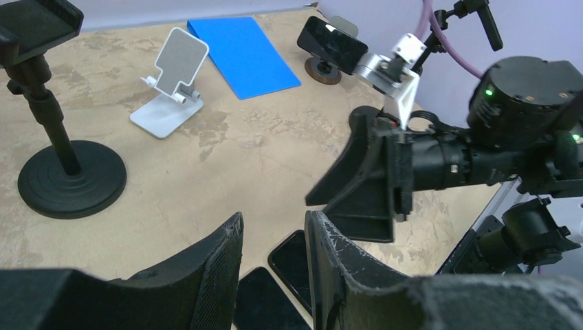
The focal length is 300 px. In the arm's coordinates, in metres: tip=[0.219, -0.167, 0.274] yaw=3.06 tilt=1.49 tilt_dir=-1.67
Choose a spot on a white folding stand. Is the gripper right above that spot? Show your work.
White folding stand: pixel (159, 111)
Where the gripper would land: (217, 319)
Error right in the picture: about -0.143 m
Error up in the picture: about 0.292 m
Picture right, in the arm's axes = (cos(yaw), sin(yaw)) = (cos(3.06), sin(3.06)) = (-0.997, 0.082)
Picture up, in the arm's axes = (-sin(yaw), cos(yaw)) = (-0.082, -0.997)
Move = error right * picture right + error up * picture up = -0.143 * (-0.997, 0.082) + 0.292 * (-0.082, -0.997) = (0.119, -0.303) m
New position = tip + move = (0.219, -0.167) + (0.119, -0.303) = (0.338, -0.470) m
Distance to move = sqrt(0.119^2 + (-0.303)^2) = 0.326 m
Lined up (within 0.02 m)? 0.326 >= 0.02, so no
